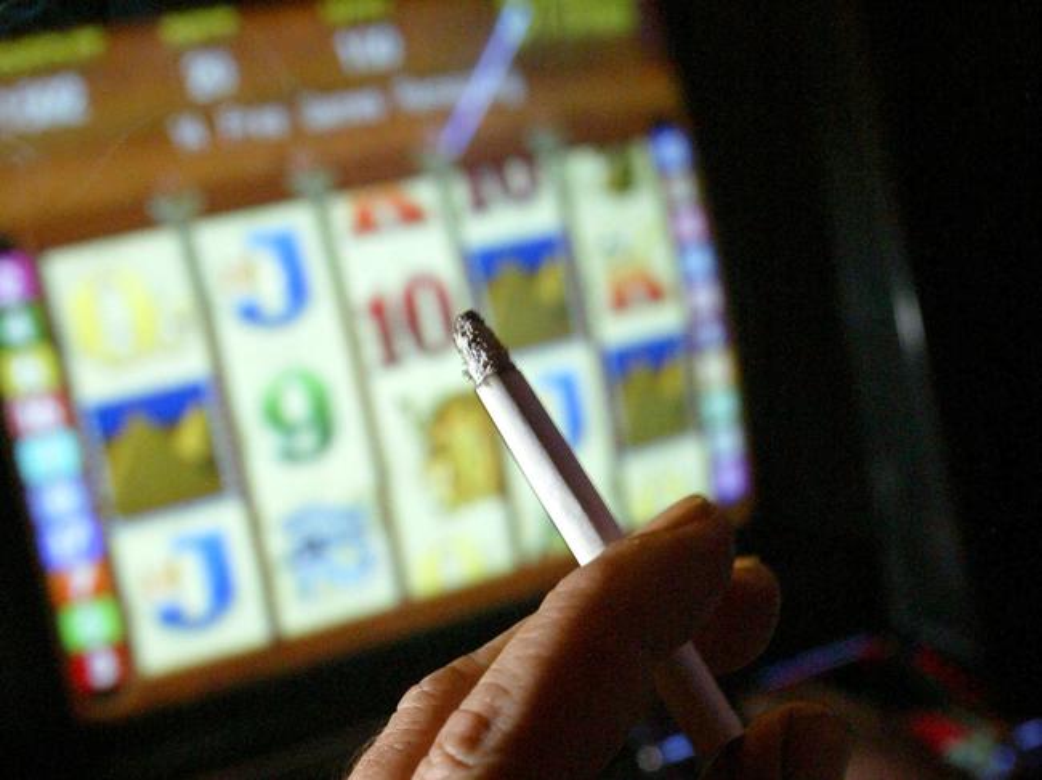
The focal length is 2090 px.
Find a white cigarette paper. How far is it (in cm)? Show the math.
Location: (581, 516)
Edges: (459, 317), (722, 747)
Span in the image = sqrt((722 - 459)**2 + (747 - 317)**2) = 504 px
Actual span ~ 7.4 cm
Distance from the camera = focal length * actual span / span in the image = 2090 * 7.4 / 504 = 30.7 cm
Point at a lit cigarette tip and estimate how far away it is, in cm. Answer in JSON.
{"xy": [478, 348], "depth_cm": 30.4}
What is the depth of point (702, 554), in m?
0.312
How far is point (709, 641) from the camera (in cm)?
34.6
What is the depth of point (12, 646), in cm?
46.2
